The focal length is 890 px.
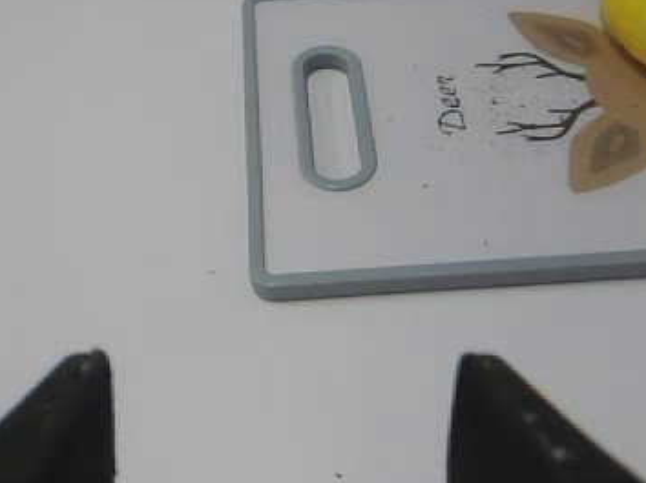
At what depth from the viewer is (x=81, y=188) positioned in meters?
0.470

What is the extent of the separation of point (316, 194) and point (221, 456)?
146 millimetres

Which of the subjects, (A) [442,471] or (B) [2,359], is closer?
(A) [442,471]

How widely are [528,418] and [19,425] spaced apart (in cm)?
5.5

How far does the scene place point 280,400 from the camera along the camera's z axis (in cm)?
39.3

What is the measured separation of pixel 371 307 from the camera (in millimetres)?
421

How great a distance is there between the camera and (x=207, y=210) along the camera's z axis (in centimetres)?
45.9

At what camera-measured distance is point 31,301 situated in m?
0.427

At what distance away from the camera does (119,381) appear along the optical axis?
1.313 feet

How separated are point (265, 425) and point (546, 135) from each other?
0.217 m

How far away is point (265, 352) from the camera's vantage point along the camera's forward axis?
16.02 inches

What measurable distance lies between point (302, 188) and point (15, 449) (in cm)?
37.5

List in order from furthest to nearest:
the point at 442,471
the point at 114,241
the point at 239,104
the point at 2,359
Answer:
the point at 239,104, the point at 114,241, the point at 2,359, the point at 442,471

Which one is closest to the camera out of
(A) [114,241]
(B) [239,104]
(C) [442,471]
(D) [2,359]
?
(C) [442,471]

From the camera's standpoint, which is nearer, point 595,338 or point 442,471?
point 442,471

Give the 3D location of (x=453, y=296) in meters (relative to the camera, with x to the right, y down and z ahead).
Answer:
(0.060, 0.025, 0.424)

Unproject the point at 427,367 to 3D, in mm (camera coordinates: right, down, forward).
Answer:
(46, 55, 402)

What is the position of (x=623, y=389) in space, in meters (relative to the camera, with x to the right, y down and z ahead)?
(0.126, 0.062, 0.394)

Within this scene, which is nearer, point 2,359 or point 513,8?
point 2,359

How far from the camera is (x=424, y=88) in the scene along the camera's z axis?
505 millimetres

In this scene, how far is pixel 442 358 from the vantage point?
404mm

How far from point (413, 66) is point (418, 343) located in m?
0.182

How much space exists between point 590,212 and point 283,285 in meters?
0.154
